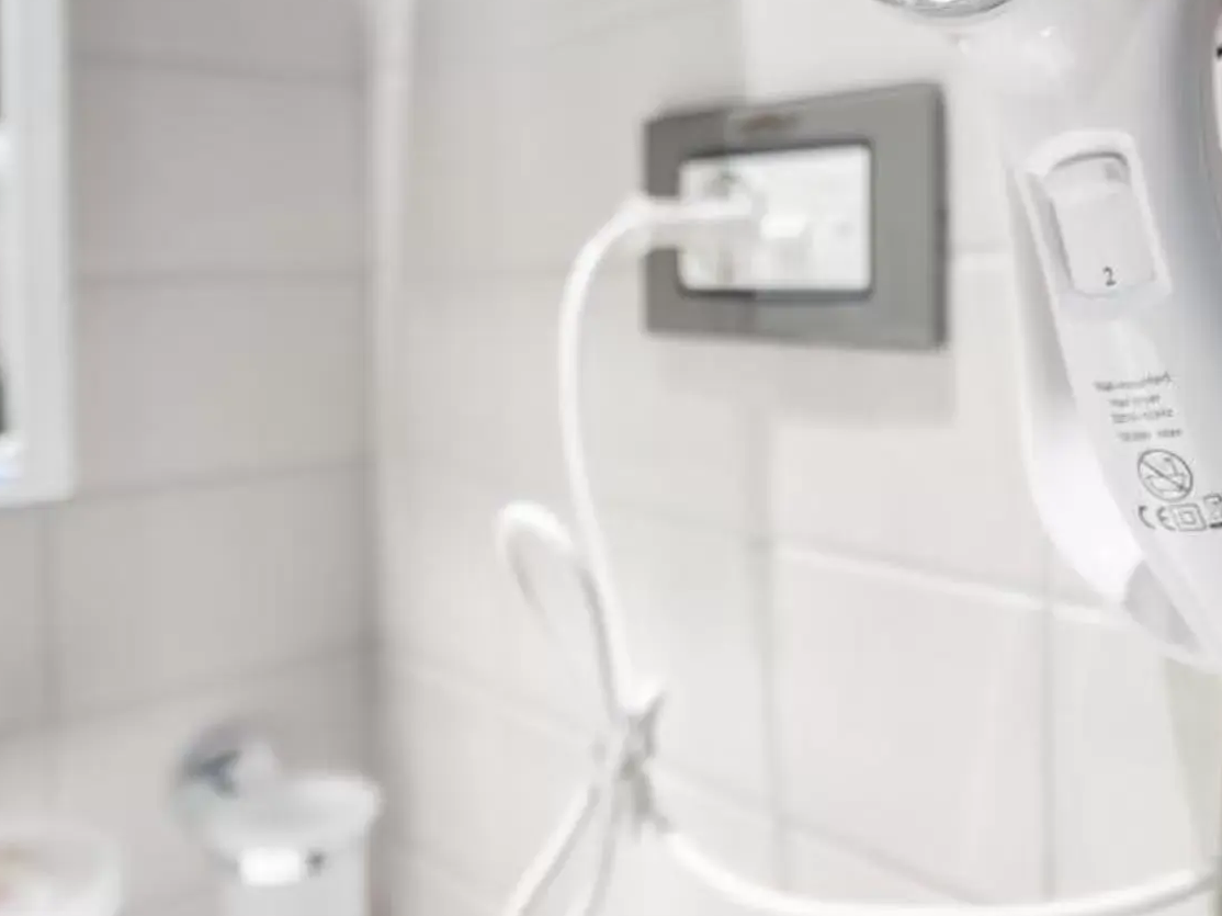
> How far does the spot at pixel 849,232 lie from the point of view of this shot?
about 430 mm
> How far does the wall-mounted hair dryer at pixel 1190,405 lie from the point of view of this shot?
about 276 mm
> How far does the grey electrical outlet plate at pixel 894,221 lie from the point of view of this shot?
about 417 mm
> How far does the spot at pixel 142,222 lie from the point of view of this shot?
about 575 mm
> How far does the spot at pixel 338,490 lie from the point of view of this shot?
about 631 mm
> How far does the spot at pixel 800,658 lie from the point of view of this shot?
about 459 mm
